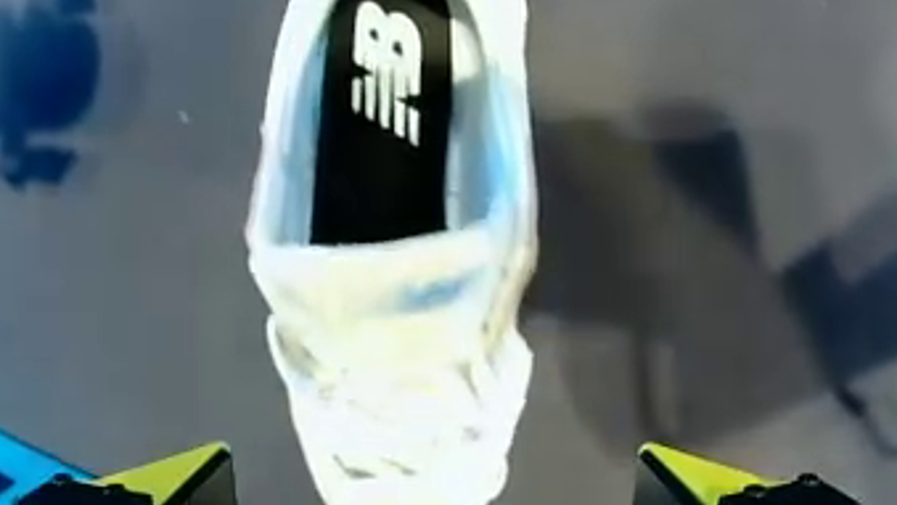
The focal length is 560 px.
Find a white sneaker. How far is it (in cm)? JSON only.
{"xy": [392, 218], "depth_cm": 23.4}
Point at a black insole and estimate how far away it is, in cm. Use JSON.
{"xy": [384, 112], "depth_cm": 22.5}
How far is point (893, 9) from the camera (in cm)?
23.1
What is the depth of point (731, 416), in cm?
27.0
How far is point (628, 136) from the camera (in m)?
0.257
